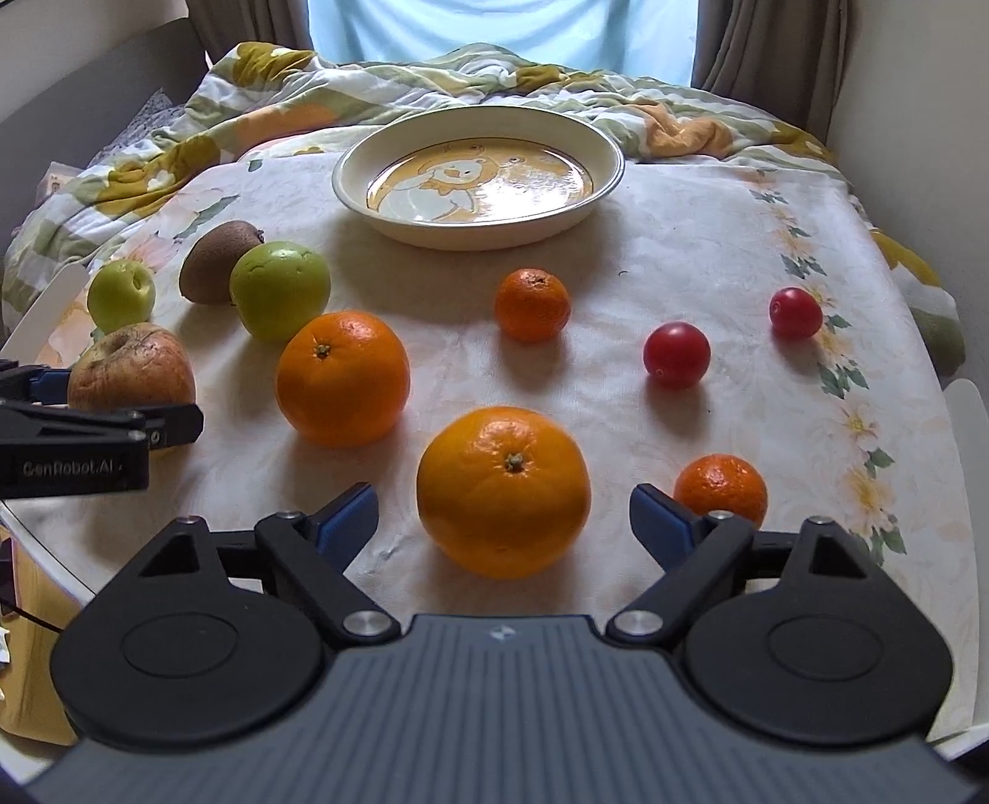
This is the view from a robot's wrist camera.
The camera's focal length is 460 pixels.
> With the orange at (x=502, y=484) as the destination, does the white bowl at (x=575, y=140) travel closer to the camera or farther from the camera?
closer
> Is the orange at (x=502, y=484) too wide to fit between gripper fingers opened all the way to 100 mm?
No.
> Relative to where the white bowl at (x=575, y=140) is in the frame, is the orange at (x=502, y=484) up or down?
down
